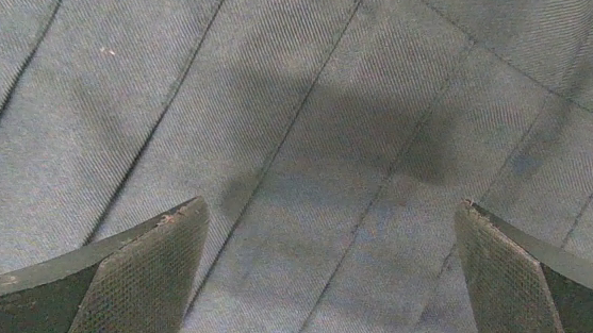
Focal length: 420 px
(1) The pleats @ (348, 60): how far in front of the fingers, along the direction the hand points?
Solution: Still 44 mm.
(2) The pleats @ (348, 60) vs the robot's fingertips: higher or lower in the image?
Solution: The pleats @ (348, 60) is higher in the image.
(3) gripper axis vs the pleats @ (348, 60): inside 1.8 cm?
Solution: no
